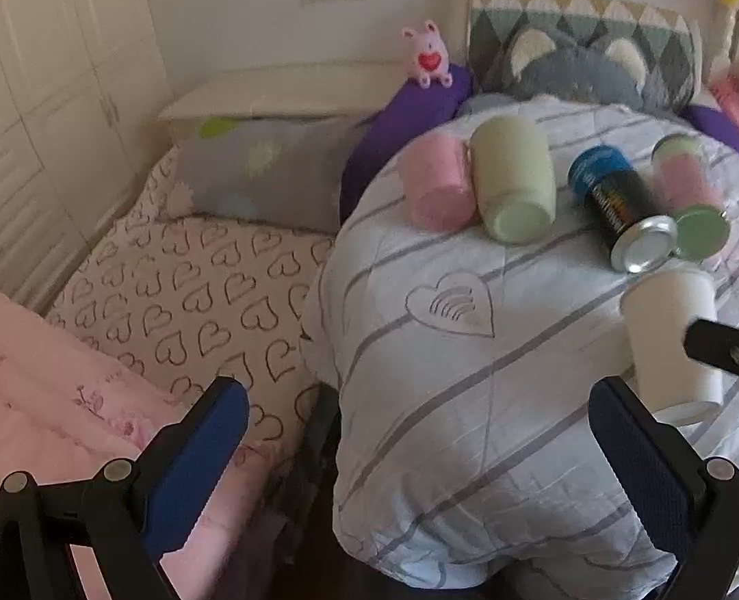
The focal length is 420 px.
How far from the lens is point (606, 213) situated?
0.294m

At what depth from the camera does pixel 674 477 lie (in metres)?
0.063

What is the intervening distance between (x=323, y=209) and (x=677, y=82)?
102.4 cm

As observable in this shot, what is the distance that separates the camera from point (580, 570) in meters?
0.247

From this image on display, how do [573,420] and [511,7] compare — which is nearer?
[573,420]

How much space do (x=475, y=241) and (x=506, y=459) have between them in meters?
0.188

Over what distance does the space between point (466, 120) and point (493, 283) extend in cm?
28.4

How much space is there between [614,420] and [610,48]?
1.089m

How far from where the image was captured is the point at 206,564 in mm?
452

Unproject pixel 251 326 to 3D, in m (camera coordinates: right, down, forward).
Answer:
(-0.256, 0.060, 0.890)

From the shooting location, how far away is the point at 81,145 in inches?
53.26

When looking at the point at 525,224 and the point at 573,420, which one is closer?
the point at 573,420

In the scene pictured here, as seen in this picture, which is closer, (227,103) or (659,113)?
(659,113)

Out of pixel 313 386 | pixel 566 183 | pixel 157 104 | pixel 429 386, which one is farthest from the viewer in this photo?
pixel 157 104

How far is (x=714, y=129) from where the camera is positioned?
2.247ft

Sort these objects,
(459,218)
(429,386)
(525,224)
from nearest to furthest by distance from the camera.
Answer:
(429,386) → (525,224) → (459,218)

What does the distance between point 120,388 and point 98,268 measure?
688 mm

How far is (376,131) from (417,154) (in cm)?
49.2

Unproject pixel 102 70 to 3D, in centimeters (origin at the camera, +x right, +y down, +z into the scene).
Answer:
(-116.1, -90.9, 131.6)

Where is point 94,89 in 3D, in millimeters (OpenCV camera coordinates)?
(-1174, -822, 1316)

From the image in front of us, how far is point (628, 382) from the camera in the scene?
241mm

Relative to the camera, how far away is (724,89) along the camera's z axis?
2.683 ft

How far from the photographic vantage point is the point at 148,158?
5.697ft
